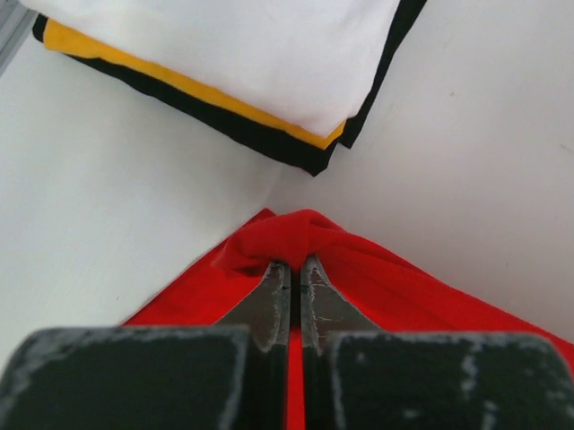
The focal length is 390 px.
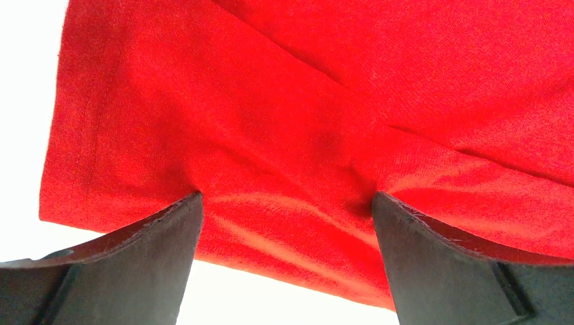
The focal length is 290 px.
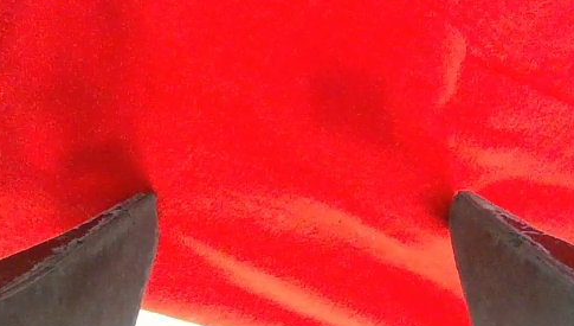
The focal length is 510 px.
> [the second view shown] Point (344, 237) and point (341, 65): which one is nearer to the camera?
Point (341, 65).
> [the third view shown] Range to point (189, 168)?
Approximately 14.7 centimeters.
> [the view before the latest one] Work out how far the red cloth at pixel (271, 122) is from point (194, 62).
Approximately 4.2 centimeters.
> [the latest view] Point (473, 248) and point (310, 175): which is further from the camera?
Point (310, 175).
